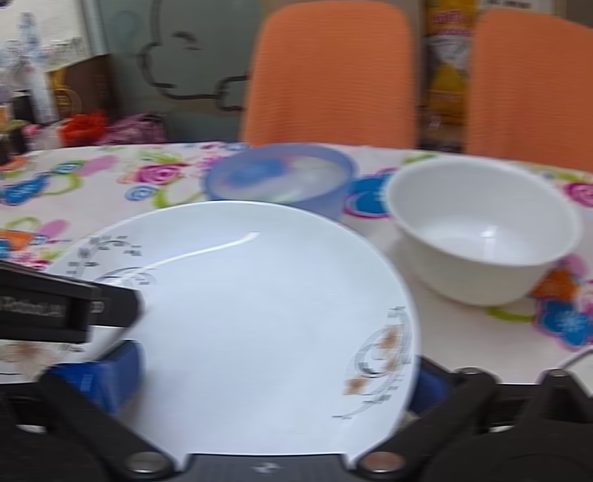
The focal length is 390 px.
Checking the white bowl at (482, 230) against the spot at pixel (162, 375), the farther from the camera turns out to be the white bowl at (482, 230).
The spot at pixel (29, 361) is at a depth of 0.127 m.
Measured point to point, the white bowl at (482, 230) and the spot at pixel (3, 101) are 2.448 m apart.
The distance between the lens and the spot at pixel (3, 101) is 1.725 m.
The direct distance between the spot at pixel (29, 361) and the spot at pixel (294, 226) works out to 0.128 m.
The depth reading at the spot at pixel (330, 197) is 0.230 m.
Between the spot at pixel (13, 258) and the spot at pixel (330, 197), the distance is 0.266 m.
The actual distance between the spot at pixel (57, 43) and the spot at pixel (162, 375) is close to 1.970 m.
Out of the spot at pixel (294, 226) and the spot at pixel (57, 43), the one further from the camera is the spot at pixel (57, 43).
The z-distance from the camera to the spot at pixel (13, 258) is 0.277 m.
